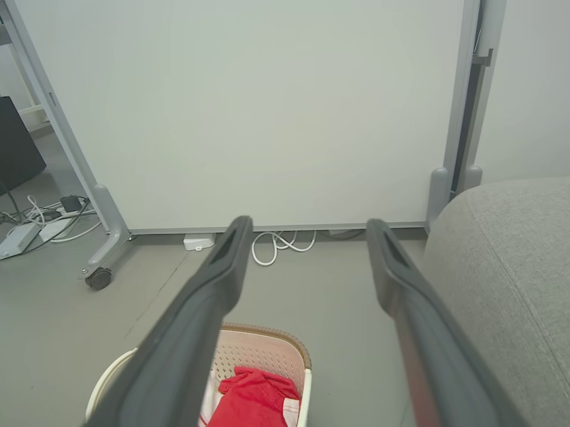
Measured from the camera, the point at [38, 197] sits behind the point at [110, 301] by 0.722 meters.
The range from the camera to the point at [361, 355] is 0.572 meters.
Looking at the point at [286, 312] and the point at [386, 297], what sits nearer the lens is the point at [386, 297].
